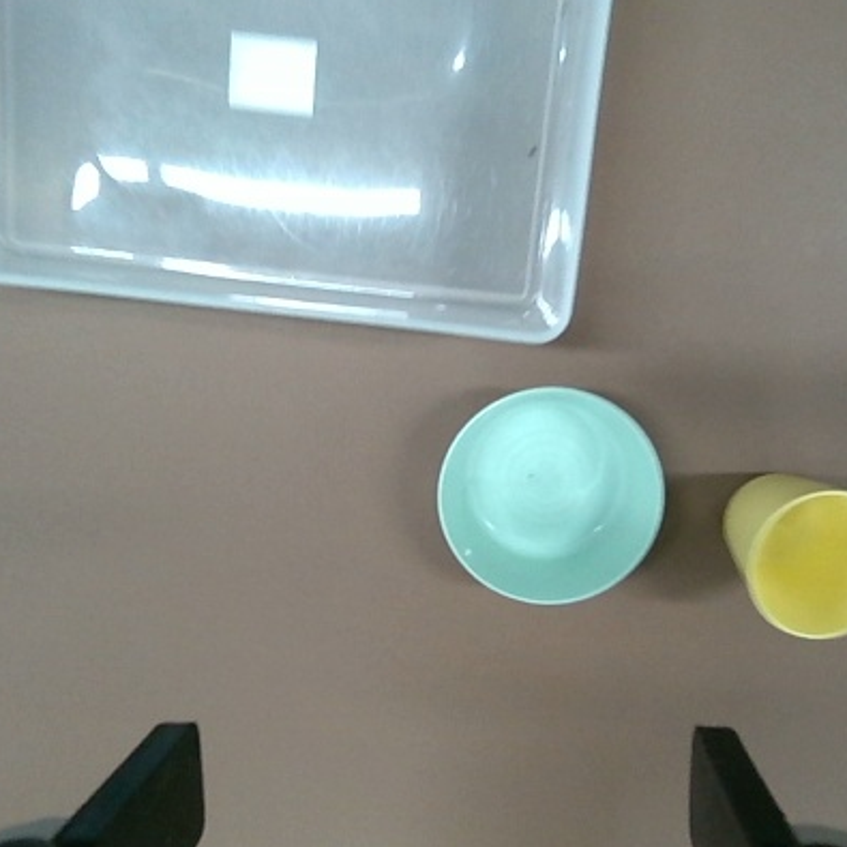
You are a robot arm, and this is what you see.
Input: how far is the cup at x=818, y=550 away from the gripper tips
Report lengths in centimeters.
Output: approx. 36.0 centimeters
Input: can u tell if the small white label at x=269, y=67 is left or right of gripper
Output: left
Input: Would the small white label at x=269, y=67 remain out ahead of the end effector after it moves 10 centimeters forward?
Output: yes
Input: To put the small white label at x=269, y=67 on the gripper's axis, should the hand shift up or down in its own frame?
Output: up
